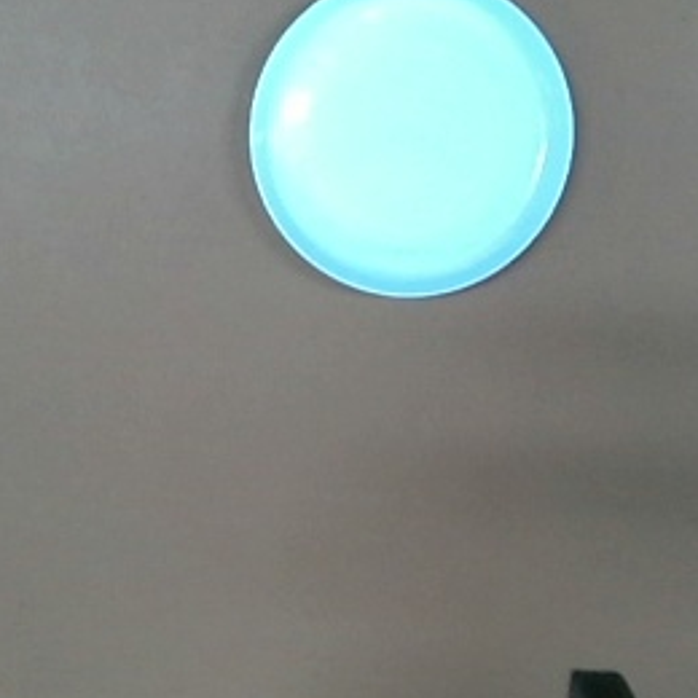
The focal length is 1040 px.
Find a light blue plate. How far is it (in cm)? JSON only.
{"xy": [409, 108], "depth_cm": 60.7}
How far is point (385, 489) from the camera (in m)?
0.65
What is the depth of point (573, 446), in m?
0.64
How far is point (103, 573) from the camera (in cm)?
66.3
